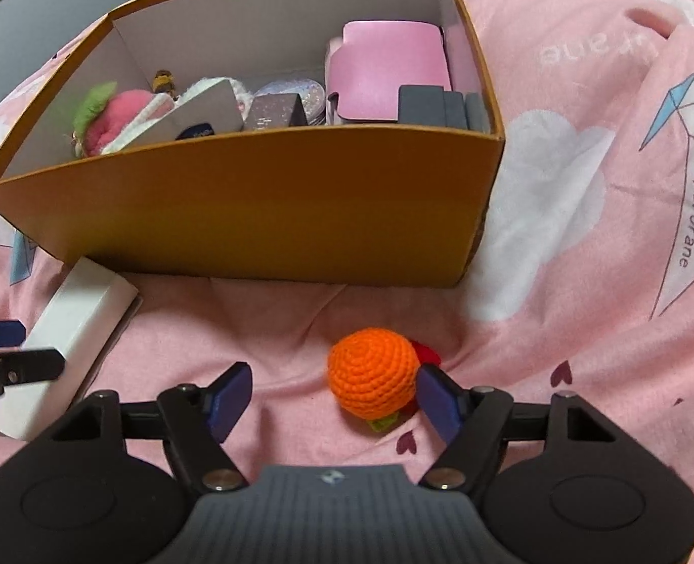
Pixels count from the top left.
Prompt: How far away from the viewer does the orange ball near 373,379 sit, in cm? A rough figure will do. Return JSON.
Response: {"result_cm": 15}

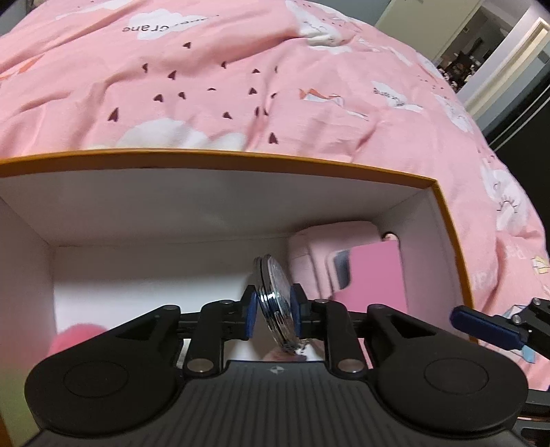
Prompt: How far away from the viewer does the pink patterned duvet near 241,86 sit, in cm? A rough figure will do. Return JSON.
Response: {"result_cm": 28}

